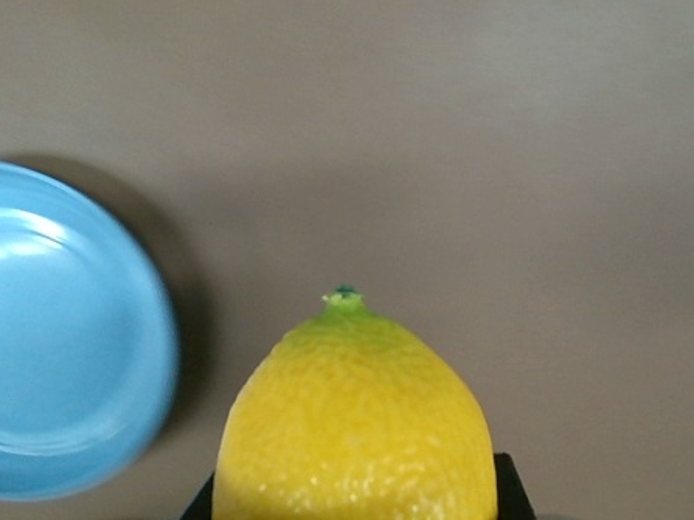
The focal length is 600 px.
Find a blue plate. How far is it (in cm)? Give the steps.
Location: (42, 351)
Edges: (42, 174), (42, 497)
Size in pixels = 497 − 174 = 323 px
Actual size ≈ 19.2 cm
Distance from the camera = focal length × actual size ÷ size in pixels = 600 × 19.2 ÷ 323 = 35.7 cm
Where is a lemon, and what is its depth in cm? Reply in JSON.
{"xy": [353, 517], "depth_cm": 10.7}
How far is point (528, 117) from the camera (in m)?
0.34
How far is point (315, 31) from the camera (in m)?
0.32
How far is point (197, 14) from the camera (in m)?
0.32
